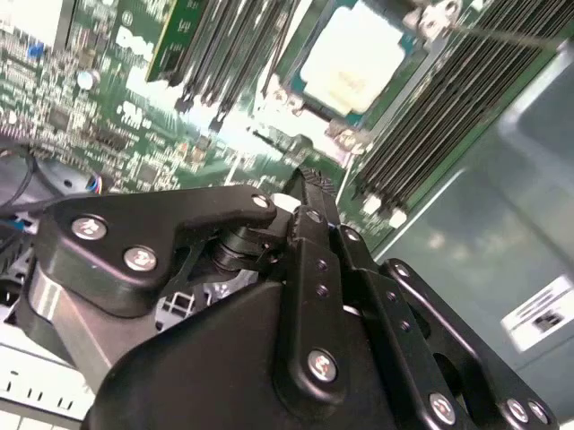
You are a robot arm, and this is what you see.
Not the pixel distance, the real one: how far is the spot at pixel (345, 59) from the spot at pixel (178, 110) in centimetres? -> 9.8cm
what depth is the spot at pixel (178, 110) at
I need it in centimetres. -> Roughly 20.7cm.
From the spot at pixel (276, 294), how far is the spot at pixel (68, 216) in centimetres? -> Around 4.7cm, point to point.
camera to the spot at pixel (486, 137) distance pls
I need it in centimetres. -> Roughly 20.7cm from the viewpoint.
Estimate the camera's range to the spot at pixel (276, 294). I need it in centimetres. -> 8.4cm from the camera.
